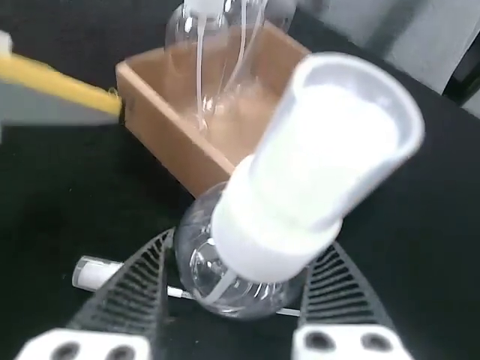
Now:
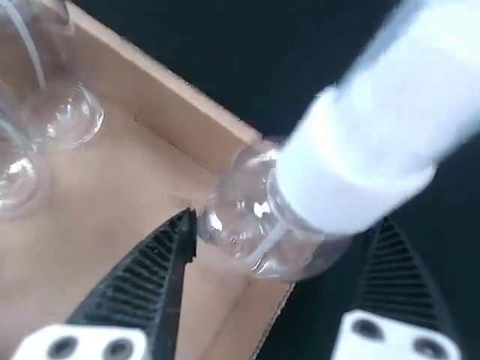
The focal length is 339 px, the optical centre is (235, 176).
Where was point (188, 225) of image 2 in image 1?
on the gripper
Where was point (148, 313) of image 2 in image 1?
on the gripper
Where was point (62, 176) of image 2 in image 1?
[237, 102]
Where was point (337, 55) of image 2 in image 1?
hidden
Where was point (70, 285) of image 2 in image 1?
[241, 147]
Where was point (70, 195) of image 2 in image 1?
[241, 111]
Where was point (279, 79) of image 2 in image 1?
hidden
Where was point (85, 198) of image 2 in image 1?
[248, 114]
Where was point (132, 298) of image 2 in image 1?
on the gripper
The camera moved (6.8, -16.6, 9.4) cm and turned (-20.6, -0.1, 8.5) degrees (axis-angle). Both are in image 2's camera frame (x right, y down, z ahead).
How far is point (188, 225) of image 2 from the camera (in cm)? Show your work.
Match in image 1: it moves with the camera, so can't triangulate
Depth by eye ≈ 11.2 cm
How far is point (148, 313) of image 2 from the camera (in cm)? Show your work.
Match in image 1: it moves with the camera, so can't triangulate
Depth by eye ≈ 8.5 cm
